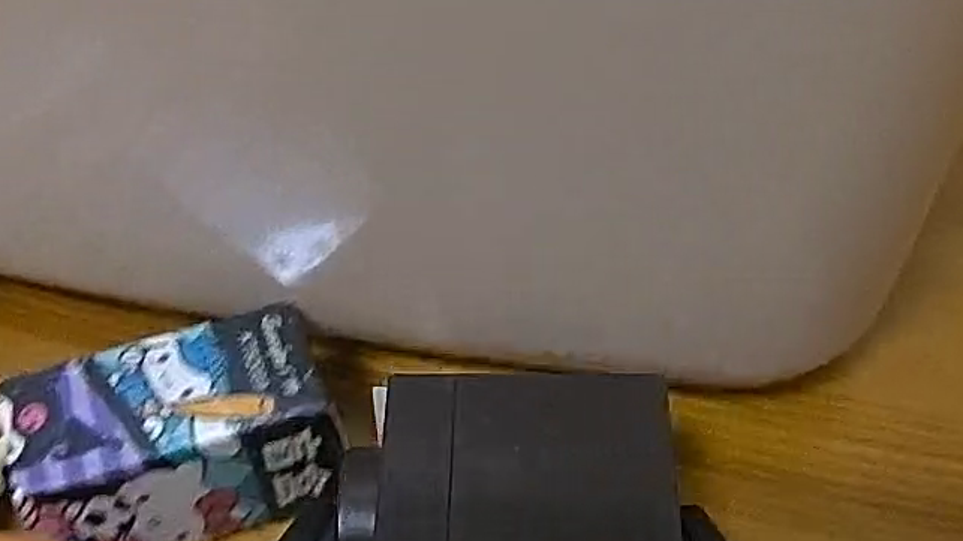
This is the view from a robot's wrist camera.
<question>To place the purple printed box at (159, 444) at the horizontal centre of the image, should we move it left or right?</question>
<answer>Right.</answer>
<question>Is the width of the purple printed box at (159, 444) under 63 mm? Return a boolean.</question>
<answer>True</answer>
